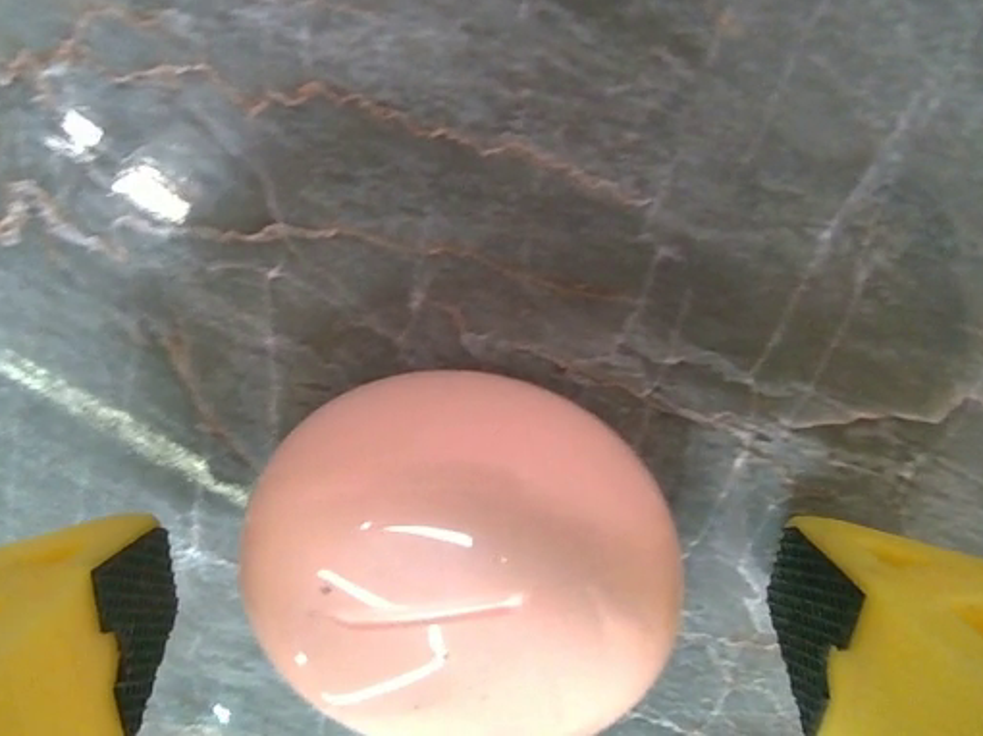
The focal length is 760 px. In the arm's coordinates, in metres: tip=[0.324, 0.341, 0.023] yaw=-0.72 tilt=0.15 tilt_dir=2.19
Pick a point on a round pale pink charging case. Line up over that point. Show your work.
Round pale pink charging case: pixel (463, 571)
Spot straight below the gripper: (471, 550)
Gap right in the picture ≈ 0.001 m
Gap up in the picture ≈ 0.011 m, ignoring height (the point only appears below the landing spot because of the viewpoint)
Picture right, in the arm's axes = (cos(yaw), sin(yaw)) = (cos(-0.72), sin(-0.72)) = (0.752, -0.659)
Picture up, in the arm's axes = (-sin(yaw), cos(yaw)) = (0.659, 0.752)
Move = gap right × picture right + gap up × picture up = 0.001 × (0.752, -0.659) + 0.011 × (0.659, 0.752) = (0.008, 0.008) m
Target = tip + move = (0.324, 0.341) + (0.008, 0.008) = (0.332, 0.349) m
Length of the move = √(0.008² + 0.008²) = 0.011 m
Lined up to begin with (within 0.02 m)? 0.011 < 0.02, so yes
